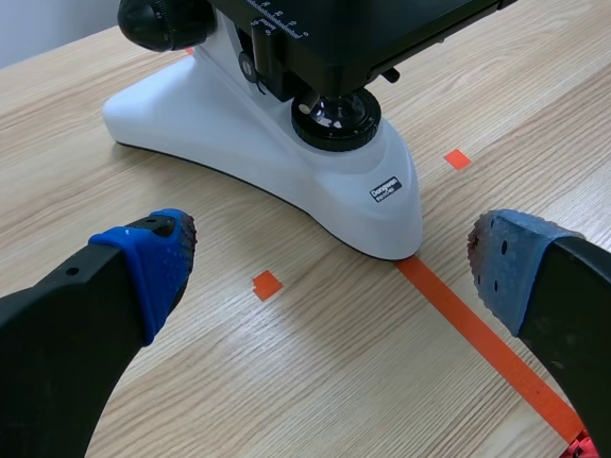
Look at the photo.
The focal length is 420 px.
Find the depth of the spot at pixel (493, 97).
439 mm.
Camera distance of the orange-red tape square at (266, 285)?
319 mm.
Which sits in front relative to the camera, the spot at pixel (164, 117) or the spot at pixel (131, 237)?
The spot at pixel (131, 237).
